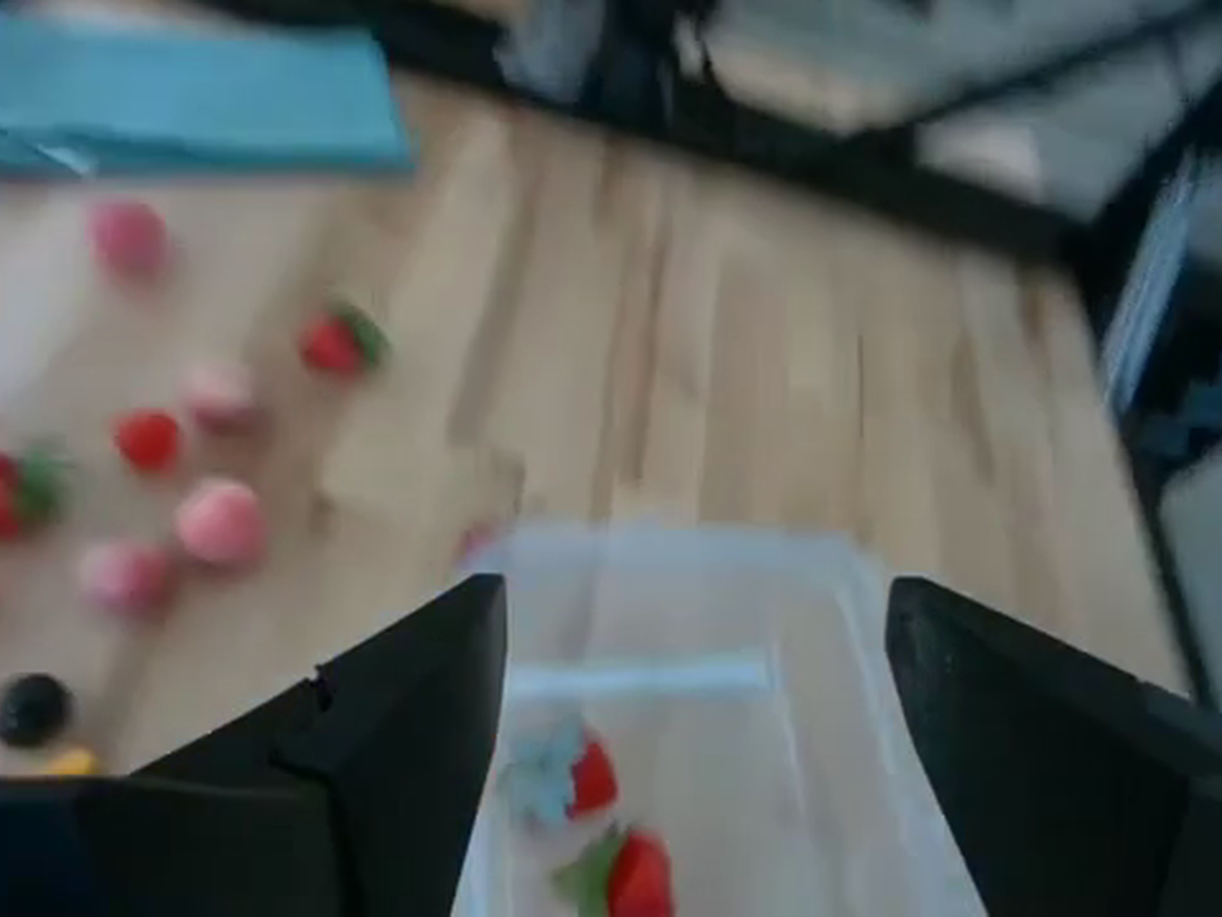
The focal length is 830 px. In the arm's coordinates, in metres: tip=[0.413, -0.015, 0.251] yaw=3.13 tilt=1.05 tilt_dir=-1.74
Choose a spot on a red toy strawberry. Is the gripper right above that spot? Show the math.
Red toy strawberry: pixel (3, 492)
Going straight down, the gripper lands: below the picture
Gap right in the picture ≈ -0.196 m
Gap up in the picture ≈ 0.129 m
Picture right, in the arm's axes = (cos(yaw), sin(yaw)) = (cos(3.13), sin(3.13)) = (-1.000, 0.012)
Picture up, in the arm's axes = (-sin(yaw), cos(yaw)) = (-0.012, -1.000)
Move = gap right · picture right + gap up · picture up = -0.196 · (-1.000, 0.012) + 0.129 · (-0.012, -1.000) = (0.194, -0.131) m
Target = tip + move = (0.413, -0.015) + (0.194, -0.131) = (0.607, -0.146) m
Distance to move = √(0.194² + (-0.131)²) = 0.234 m
Lined up (within 0.02 m)? 0.234 ≥ 0.02, so no
